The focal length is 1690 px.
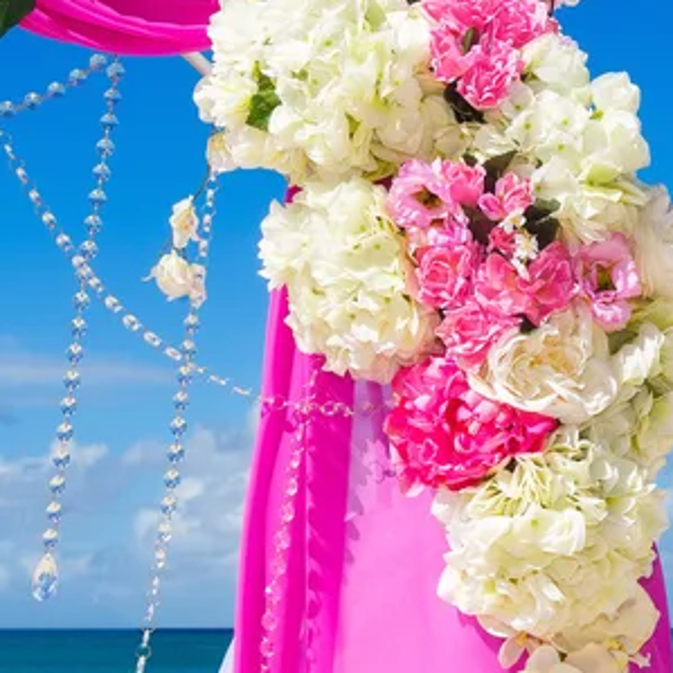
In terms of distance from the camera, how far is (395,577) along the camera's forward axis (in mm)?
2767

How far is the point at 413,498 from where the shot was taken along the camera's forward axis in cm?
278

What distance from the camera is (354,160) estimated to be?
2.65 meters

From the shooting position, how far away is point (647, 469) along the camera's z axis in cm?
267

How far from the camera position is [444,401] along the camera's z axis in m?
2.65

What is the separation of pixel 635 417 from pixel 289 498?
23.8 inches

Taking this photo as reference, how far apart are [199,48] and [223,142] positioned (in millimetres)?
212

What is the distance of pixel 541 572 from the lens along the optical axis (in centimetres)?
254

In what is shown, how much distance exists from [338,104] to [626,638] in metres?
0.94

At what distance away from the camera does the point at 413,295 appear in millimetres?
2634

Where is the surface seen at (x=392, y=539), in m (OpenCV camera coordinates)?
(0.09, 0.33, 2.78)

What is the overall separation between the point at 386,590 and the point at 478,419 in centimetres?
36

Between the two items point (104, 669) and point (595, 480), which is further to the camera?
point (104, 669)

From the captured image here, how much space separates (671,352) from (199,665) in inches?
754

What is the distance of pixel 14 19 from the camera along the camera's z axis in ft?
9.37

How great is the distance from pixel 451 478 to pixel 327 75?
652 mm

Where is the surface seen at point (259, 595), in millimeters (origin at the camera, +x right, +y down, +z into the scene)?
(-132, 442, 2913)

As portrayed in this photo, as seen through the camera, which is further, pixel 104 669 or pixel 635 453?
pixel 104 669

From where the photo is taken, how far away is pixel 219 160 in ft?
9.58

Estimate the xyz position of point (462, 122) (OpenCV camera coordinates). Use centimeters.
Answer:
(20, -34, 272)

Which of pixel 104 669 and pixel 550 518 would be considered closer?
pixel 550 518
